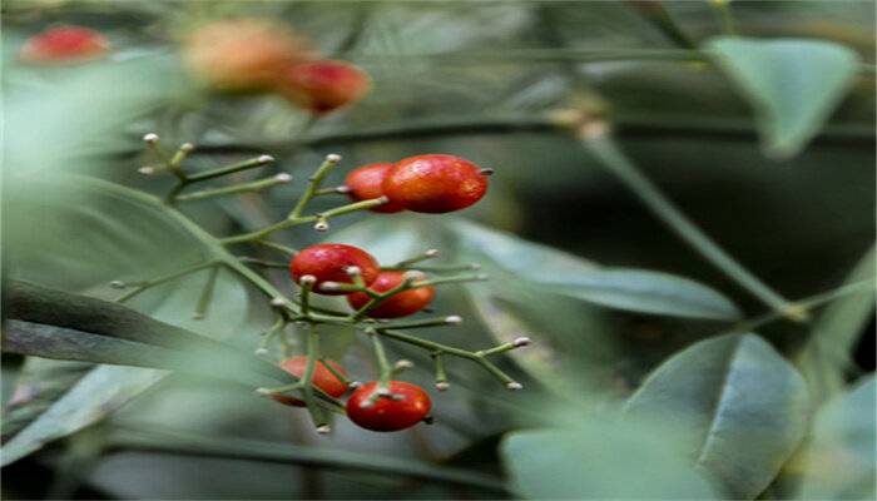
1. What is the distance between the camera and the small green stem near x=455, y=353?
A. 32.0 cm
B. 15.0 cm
B. 15.0 cm
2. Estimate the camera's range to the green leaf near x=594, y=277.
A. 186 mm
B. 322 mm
A. 186 mm
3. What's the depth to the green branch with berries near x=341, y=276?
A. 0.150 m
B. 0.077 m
A. 0.150 m
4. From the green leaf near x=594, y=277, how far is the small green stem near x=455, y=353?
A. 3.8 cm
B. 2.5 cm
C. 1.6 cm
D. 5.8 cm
A. 3.8 cm
